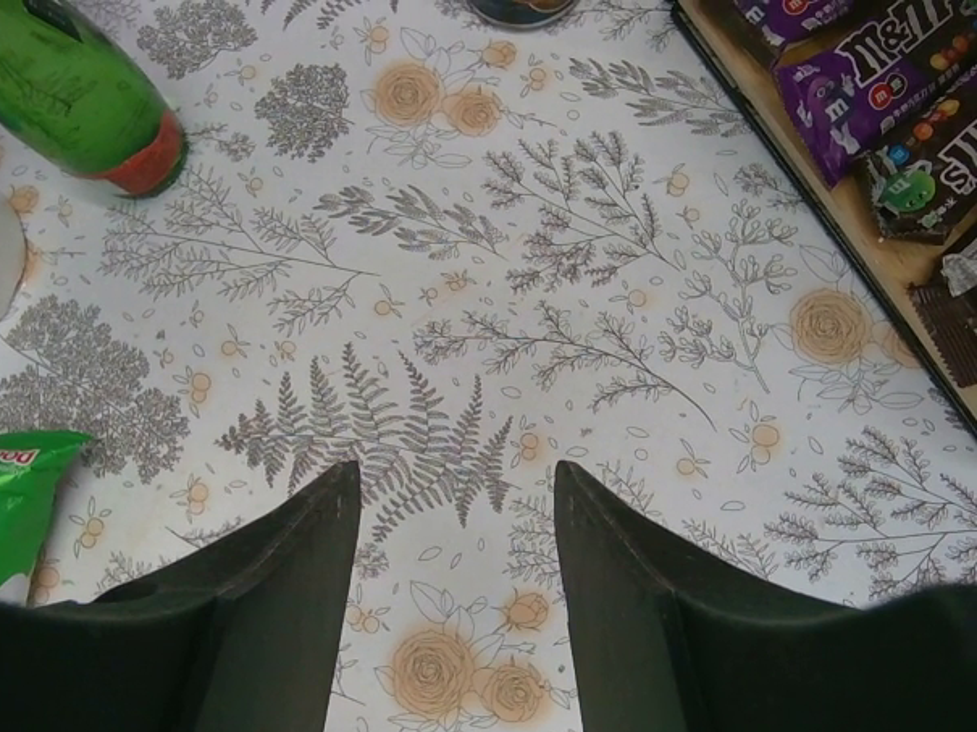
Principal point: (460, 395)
Estimate the position of the purple packet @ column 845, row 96 with respect to the gripper's fingertips: three numbers x, y, z in millimeters, camera axes x right, y down, z forward. Answer: (185, -162, 150)
In the camera frame (x right, y down, z forward), what are the coordinates of the green bottle if the origin is placed at the point where the gripper's fingertips meet? Use millimeters. Answer: (-180, -160, 120)
